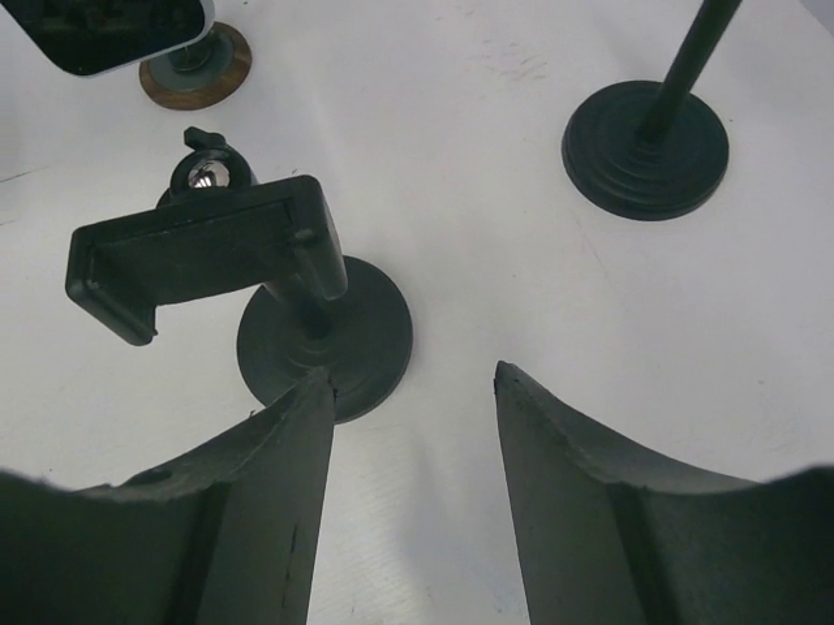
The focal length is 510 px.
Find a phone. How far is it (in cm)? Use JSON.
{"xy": [91, 38], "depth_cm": 17.7}
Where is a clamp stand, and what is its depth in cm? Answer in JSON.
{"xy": [189, 78], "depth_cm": 40.5}
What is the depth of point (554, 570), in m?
0.090
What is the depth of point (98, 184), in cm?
38.7
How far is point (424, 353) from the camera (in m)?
0.323
